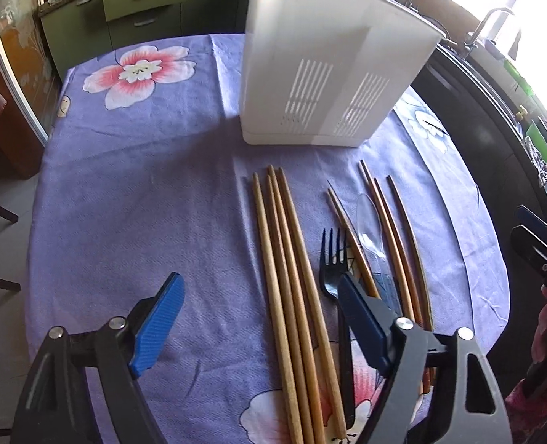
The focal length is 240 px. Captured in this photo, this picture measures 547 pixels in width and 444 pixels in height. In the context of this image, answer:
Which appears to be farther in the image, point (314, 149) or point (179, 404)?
point (314, 149)

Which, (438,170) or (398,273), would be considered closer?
(398,273)

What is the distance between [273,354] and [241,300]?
0.147 feet

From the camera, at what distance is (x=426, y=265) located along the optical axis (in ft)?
0.65

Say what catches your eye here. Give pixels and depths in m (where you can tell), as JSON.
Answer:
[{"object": "white plastic utensil holder", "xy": [324, 73], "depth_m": 0.137}, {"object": "clear plastic spoon", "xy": [370, 221]}, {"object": "table", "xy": [130, 195], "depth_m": 0.165}, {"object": "black plastic fork", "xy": [334, 259], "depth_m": 0.179}]

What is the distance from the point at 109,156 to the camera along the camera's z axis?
0.569ft

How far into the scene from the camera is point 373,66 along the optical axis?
13.1 centimetres

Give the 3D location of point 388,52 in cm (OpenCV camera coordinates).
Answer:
(8.3, -11.7, 11.8)

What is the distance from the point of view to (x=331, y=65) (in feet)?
0.43

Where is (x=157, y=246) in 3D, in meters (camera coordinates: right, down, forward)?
(-0.084, 0.019, 0.155)

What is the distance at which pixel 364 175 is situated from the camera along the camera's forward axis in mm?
221

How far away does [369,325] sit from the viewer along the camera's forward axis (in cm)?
7.6

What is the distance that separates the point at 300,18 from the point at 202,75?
190mm

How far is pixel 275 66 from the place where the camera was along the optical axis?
12.8 centimetres

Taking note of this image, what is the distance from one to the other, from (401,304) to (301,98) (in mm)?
190

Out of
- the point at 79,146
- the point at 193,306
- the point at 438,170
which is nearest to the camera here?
the point at 193,306

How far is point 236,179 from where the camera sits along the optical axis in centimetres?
18.9

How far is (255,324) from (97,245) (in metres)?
0.13
